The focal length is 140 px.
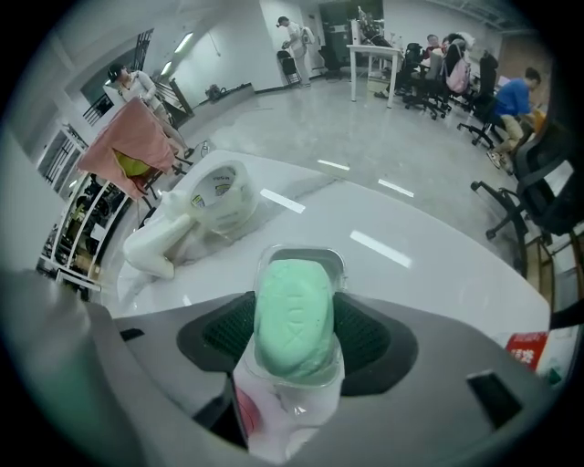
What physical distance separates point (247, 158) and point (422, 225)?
0.342 metres

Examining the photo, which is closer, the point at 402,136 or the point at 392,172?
the point at 392,172

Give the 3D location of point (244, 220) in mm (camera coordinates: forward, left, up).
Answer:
(196, 74, 13)

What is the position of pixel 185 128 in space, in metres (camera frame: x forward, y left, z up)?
(2.132, 2.368, 2.207)

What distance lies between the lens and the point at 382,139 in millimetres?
899

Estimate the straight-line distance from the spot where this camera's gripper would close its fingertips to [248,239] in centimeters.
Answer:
10.6

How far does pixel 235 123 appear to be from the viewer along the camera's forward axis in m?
1.726

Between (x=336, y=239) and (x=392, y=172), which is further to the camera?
(x=392, y=172)

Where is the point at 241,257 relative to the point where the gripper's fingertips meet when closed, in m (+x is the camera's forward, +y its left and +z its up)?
(0.070, 0.064, 0.015)

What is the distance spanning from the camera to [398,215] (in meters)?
0.160

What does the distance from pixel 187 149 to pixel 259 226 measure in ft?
7.903

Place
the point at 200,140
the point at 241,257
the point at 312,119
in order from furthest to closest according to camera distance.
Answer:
the point at 200,140, the point at 312,119, the point at 241,257

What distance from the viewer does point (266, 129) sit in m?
1.313

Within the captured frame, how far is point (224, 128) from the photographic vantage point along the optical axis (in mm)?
1750

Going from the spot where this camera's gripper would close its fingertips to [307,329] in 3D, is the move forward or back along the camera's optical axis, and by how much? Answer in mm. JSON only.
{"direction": "back", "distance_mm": 36}

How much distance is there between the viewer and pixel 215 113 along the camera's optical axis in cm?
243.6

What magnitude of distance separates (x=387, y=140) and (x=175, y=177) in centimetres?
226.3

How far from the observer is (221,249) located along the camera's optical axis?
0.189m

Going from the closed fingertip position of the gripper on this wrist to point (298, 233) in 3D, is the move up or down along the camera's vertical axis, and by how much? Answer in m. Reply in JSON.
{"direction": "up", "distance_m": 0.047}

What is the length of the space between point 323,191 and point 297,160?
0.845 metres

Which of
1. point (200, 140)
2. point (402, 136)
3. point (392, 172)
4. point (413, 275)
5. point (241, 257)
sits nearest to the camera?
point (413, 275)

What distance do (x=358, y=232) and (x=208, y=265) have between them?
212 mm

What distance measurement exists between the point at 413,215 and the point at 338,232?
112 millimetres

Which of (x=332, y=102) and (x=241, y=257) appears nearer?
(x=241, y=257)

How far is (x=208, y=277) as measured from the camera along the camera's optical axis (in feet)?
0.563

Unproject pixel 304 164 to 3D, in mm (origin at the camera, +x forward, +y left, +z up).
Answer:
(890, -67, 442)

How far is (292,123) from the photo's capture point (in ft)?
4.168
